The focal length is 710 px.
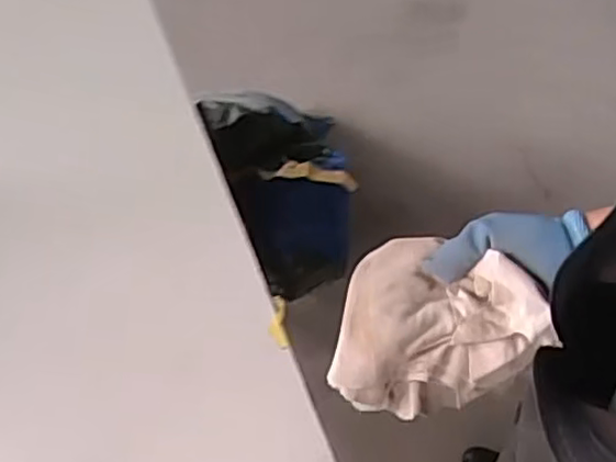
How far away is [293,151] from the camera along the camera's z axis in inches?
46.60

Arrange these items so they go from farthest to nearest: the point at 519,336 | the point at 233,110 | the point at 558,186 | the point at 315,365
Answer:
1. the point at 558,186
2. the point at 315,365
3. the point at 233,110
4. the point at 519,336

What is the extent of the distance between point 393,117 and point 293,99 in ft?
0.86

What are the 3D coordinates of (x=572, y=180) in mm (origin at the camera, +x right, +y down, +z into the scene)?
(675, -129, 1789)

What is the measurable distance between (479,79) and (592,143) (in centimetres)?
33.2

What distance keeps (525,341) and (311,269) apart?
2.454 feet

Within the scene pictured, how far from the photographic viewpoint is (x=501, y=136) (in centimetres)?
181.1

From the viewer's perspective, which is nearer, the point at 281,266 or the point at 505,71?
the point at 281,266

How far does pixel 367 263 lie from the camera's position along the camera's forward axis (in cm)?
58.0

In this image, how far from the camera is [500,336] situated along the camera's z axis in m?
0.52

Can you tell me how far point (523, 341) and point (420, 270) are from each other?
95mm

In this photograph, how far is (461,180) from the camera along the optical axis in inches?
71.09

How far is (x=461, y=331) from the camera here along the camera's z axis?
52.8 cm

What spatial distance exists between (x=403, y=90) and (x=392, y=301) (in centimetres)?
136.8

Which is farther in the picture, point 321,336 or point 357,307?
point 321,336

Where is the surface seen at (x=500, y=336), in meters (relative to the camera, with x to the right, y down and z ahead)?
(0.142, 0.078, 0.520)

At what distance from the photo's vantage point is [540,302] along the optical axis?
49.0cm

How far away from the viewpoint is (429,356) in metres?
0.54

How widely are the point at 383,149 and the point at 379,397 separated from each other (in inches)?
51.75

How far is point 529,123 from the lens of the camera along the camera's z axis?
1804 millimetres

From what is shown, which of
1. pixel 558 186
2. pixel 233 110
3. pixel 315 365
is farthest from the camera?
pixel 558 186

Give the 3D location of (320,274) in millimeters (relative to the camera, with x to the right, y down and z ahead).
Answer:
(22, 79, 1273)
